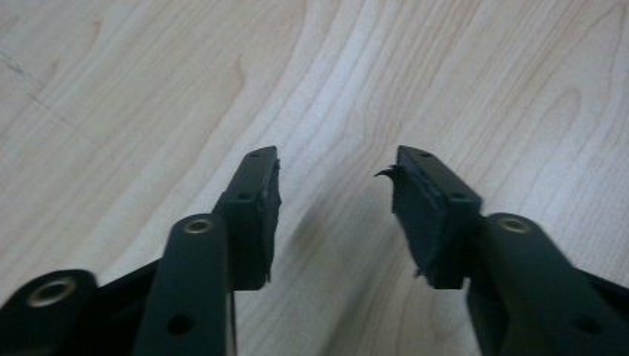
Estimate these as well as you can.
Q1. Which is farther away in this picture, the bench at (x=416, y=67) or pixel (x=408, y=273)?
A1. the bench at (x=416, y=67)

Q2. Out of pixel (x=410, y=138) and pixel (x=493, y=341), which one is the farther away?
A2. pixel (x=410, y=138)

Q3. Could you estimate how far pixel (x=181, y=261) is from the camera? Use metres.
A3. 0.062 m

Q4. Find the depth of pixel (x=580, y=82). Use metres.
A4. 0.122 m

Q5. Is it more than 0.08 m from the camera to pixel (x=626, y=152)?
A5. yes

